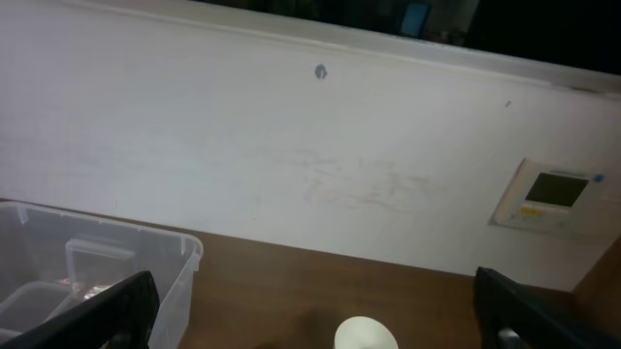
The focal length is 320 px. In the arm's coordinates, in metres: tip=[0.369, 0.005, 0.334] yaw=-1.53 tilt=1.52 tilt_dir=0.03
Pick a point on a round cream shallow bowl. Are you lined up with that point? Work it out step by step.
Round cream shallow bowl: at (363, 333)
Going straight down, the gripper lands: below the picture
Gap right in the picture ≈ 0.115 m
Gap up in the picture ≈ 0.187 m
Picture right, in the arm's axes = (cos(yaw), sin(yaw)) = (cos(-1.53), sin(-1.53)) = (0.041, -0.999)
Picture up, in the arm's axes = (-sin(yaw), cos(yaw)) = (0.999, 0.041)
Move = gap right · picture right + gap up · picture up = 0.115 · (0.041, -0.999) + 0.187 · (0.999, 0.041) = (0.192, -0.107) m
Goal = tip + move = (0.369, 0.005) + (0.192, -0.107) = (0.561, -0.102) m
Length of the move = √(0.192² + (-0.107)²) = 0.220 m
Lined up (within 0.02 m)? 0.220 ≥ 0.02, so no
